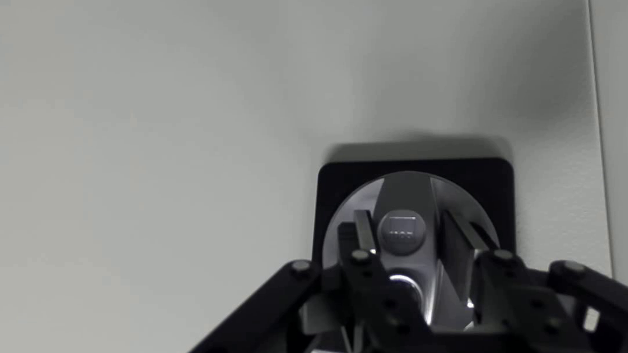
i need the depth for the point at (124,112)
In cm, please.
25
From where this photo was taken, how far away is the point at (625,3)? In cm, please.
18
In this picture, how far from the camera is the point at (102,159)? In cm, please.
25
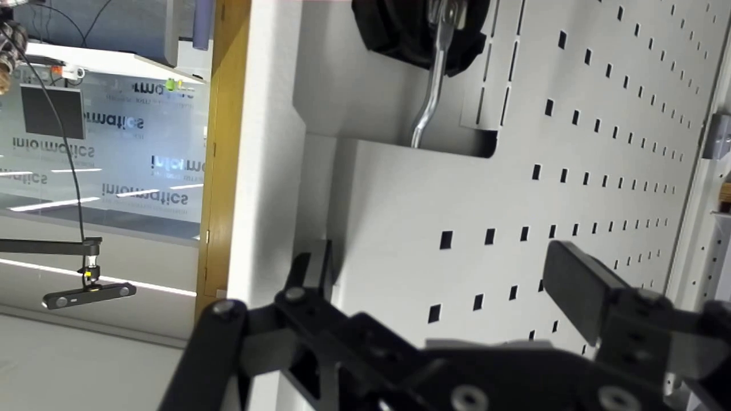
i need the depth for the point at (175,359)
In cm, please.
304
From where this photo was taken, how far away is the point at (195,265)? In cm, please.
314
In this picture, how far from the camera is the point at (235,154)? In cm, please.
291
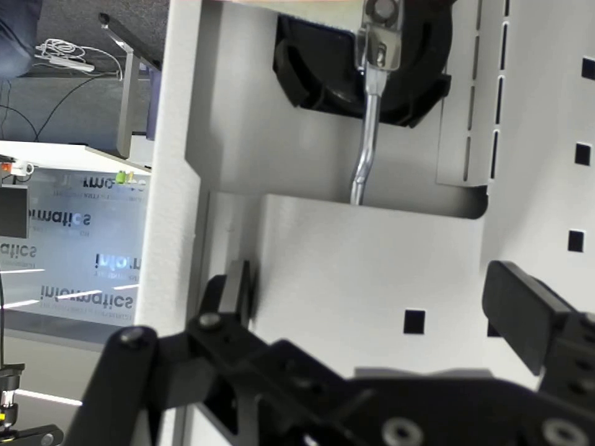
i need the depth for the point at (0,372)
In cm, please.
71
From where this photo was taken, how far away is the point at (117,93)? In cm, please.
303
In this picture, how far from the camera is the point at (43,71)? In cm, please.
303
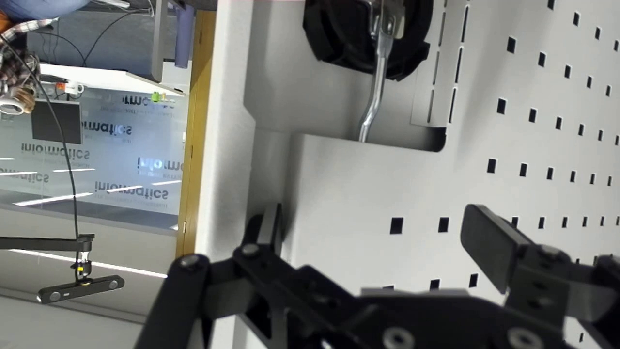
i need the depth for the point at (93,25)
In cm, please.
302
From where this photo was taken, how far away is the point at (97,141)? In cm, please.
317
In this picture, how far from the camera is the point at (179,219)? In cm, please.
295
